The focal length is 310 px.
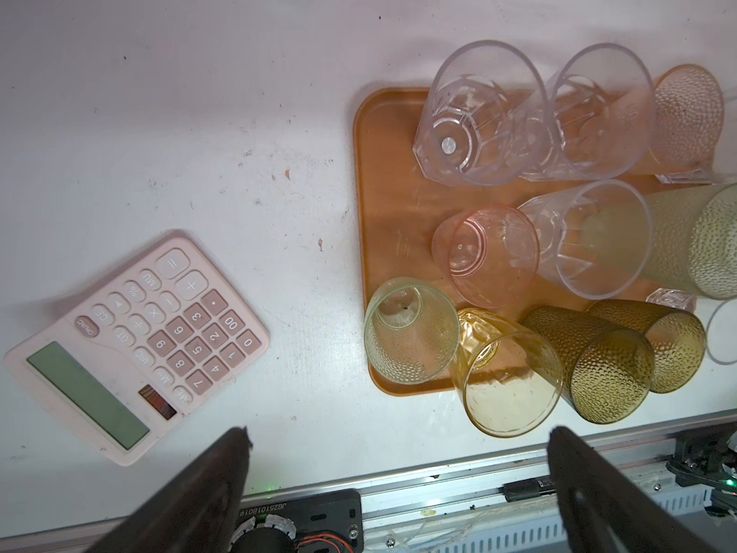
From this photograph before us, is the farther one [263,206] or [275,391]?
[275,391]

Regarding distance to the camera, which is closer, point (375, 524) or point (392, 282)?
point (392, 282)

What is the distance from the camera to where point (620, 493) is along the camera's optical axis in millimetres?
63

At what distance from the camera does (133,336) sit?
273 millimetres

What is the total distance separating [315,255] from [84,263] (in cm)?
18.8

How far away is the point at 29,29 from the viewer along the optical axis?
0.252 metres

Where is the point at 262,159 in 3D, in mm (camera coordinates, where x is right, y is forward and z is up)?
(-90, 277, 95)

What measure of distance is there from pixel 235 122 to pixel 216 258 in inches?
4.33

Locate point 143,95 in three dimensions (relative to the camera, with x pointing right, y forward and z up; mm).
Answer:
(-178, 263, 135)

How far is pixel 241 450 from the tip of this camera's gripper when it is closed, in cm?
4.9

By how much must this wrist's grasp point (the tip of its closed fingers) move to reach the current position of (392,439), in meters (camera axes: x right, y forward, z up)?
(0.019, 0.240, -0.114)

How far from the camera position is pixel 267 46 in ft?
0.858

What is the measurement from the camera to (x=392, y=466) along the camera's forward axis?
13.40 inches

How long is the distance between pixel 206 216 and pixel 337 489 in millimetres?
288

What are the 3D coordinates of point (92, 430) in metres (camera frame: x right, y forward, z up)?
(-0.214, 0.266, -0.112)

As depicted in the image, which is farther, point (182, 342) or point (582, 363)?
point (182, 342)

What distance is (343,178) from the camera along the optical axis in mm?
283

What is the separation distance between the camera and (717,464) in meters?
0.360

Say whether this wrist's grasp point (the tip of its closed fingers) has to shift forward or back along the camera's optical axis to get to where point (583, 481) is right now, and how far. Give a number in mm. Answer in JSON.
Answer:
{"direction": "back", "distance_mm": 21}

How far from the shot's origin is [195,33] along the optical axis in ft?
0.845

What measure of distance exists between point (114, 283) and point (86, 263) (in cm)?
3.8

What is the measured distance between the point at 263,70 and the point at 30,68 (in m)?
0.167

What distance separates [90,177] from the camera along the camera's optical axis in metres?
0.271

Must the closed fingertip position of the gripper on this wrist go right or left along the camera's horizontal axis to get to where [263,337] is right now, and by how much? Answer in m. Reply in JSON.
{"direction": "left", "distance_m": 0.102}

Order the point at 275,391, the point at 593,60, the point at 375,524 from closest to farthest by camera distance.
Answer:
the point at 593,60
the point at 275,391
the point at 375,524

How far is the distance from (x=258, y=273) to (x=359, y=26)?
219 mm

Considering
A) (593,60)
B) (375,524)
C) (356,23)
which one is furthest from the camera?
(375,524)
